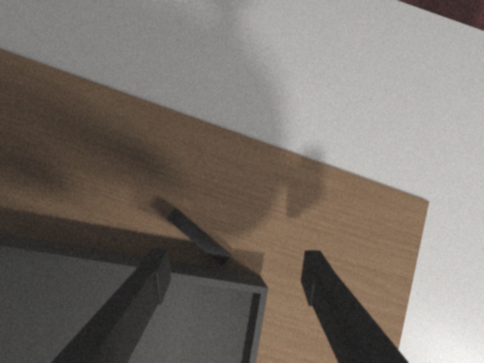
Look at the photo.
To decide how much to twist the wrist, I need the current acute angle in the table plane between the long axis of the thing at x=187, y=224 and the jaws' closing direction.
40°

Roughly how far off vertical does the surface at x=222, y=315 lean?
90°

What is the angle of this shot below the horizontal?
81°

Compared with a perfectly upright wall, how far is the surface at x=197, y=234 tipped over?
89°

